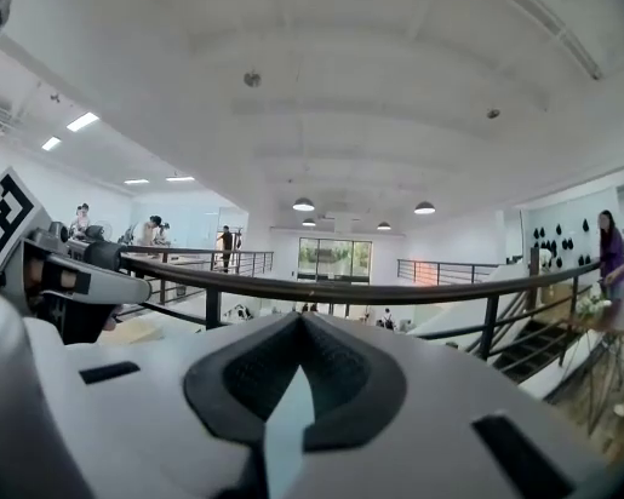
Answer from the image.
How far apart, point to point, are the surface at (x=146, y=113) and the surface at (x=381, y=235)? Roughly 821.8 cm
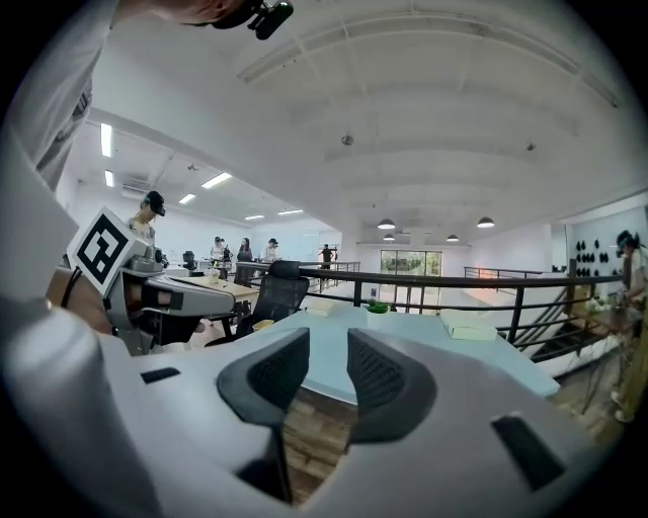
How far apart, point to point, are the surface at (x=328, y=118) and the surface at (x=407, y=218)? Roughly 586.5 cm
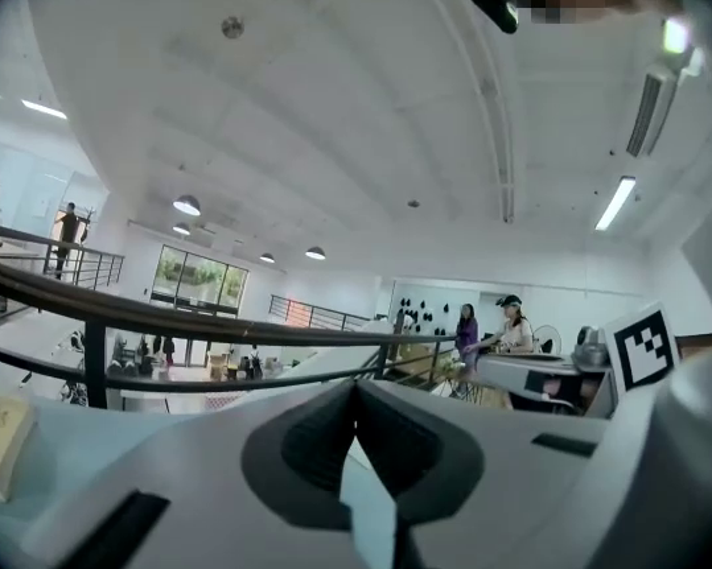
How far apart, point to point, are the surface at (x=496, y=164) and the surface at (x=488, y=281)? Roughly 218.9 cm
